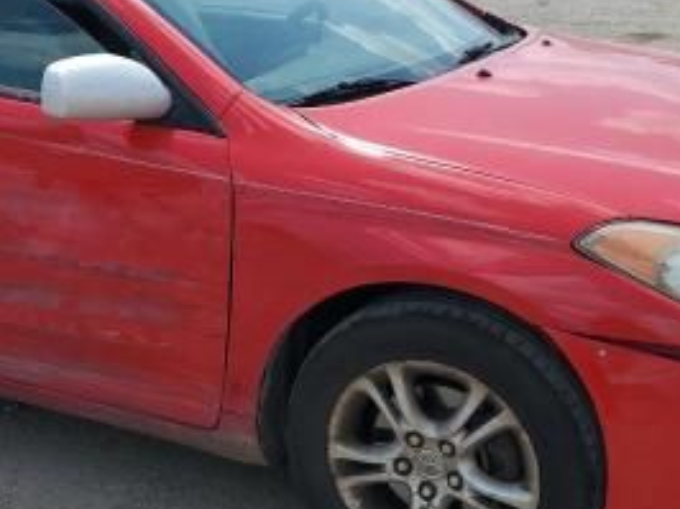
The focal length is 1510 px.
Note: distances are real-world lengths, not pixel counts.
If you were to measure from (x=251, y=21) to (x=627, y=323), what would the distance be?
1.38 m

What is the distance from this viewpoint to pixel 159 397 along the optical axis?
12.2 feet

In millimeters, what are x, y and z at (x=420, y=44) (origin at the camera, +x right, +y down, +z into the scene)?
(226, -593, 4284)

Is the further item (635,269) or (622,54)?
(622,54)

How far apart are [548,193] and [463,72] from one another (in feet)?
3.10

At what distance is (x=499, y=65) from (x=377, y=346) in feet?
3.97

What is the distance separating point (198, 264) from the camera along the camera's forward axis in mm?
3554

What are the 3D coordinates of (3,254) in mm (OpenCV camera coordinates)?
(-865, 1, 3821)

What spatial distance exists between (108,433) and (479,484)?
4.86 feet

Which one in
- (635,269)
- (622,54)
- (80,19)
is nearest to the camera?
(635,269)

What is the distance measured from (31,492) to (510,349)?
1521 millimetres

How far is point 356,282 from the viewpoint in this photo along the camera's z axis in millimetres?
3354

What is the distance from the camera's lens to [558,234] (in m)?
3.17

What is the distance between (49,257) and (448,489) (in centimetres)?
115

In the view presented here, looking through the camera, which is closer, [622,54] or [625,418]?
[625,418]

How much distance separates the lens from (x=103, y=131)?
11.9 ft

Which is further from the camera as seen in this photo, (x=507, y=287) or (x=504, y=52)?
(x=504, y=52)

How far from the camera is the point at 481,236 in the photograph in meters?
3.22

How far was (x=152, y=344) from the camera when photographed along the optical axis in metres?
3.67

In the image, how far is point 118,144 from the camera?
360 centimetres

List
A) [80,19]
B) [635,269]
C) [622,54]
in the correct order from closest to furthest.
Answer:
[635,269], [80,19], [622,54]

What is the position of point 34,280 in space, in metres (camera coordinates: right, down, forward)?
(-0.78, 0.07, 3.79)

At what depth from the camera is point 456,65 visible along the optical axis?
13.8 feet
